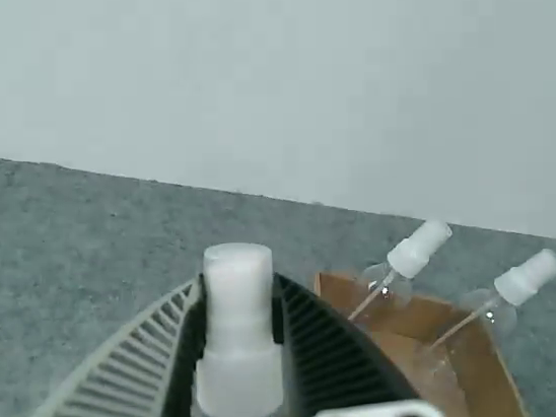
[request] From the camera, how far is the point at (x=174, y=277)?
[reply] 402 mm.
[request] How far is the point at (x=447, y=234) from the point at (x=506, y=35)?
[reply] 292 mm.
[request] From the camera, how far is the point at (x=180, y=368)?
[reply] 93 mm.
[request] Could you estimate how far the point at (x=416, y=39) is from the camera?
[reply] 467 mm.
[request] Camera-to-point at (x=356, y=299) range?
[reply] 342 mm.
